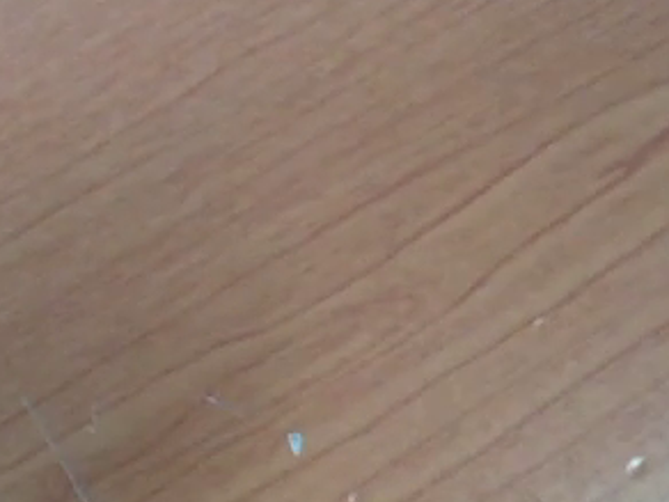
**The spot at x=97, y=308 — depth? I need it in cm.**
about 16.7 centimeters

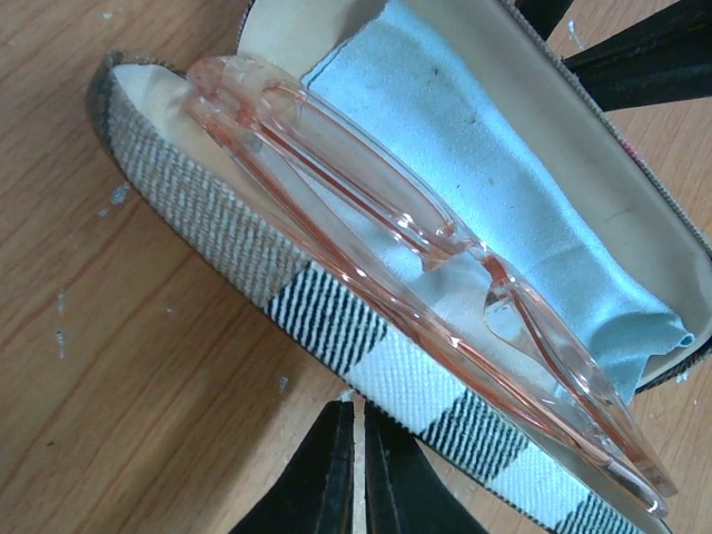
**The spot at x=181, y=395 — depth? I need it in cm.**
about 10.5 centimeters

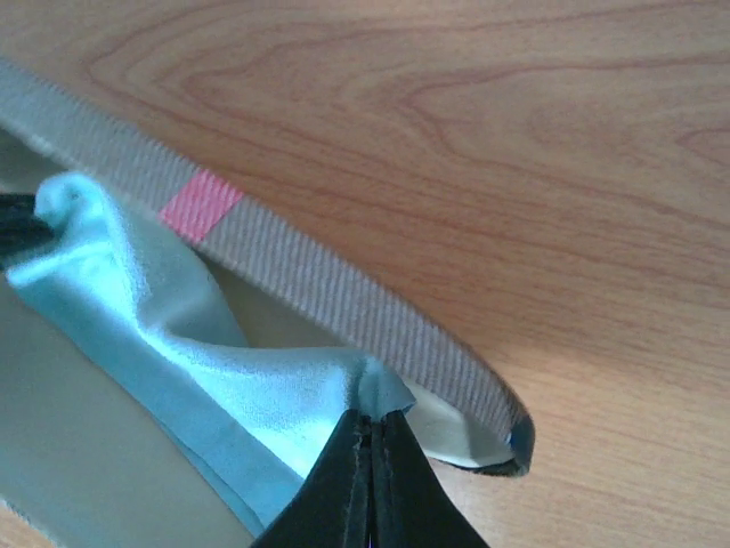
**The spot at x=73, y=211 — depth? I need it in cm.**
about 11.6 centimeters

